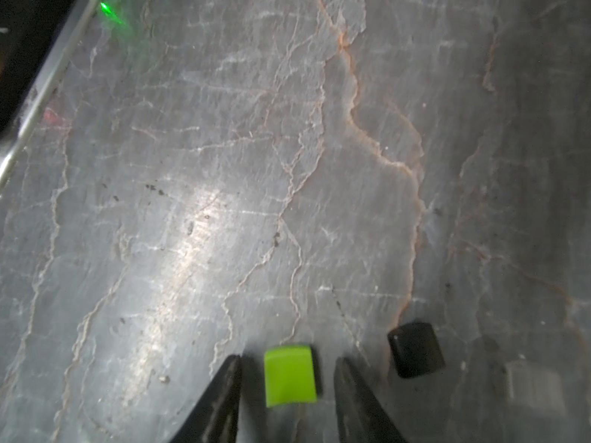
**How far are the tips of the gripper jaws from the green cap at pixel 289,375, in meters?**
0.005 meters.

